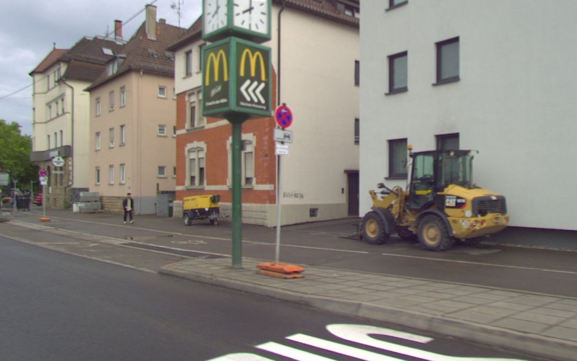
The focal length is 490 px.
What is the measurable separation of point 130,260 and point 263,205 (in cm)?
1041

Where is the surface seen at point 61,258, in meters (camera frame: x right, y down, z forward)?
(-5.41, 1.81, 12.16)

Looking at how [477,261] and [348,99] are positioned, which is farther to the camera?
[348,99]

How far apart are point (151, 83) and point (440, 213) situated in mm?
28240

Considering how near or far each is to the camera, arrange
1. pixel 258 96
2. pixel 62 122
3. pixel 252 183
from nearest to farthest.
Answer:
pixel 258 96 → pixel 252 183 → pixel 62 122

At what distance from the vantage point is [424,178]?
12.8 m

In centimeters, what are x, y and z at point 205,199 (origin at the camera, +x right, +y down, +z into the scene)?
(-379, 86, 2305)

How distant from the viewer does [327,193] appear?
23.7 meters

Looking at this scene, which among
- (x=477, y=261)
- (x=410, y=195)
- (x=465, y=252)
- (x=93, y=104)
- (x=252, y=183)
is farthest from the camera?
(x=93, y=104)

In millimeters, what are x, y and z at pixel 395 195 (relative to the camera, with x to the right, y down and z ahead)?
(3095, 422, 14059)

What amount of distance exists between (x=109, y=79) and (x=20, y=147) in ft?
151

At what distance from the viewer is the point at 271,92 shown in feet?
31.5

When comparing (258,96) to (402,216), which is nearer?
(258,96)

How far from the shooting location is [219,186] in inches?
995

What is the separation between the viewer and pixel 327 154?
23708 millimetres

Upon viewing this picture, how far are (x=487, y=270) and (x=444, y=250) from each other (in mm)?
2996

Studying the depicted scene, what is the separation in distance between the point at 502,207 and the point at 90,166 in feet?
125

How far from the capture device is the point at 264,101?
9510 millimetres

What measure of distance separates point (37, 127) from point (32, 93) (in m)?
4.14

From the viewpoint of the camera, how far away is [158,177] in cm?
3647

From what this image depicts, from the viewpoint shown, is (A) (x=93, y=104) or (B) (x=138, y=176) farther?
(A) (x=93, y=104)

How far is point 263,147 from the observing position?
2218 centimetres

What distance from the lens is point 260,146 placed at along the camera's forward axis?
22334mm
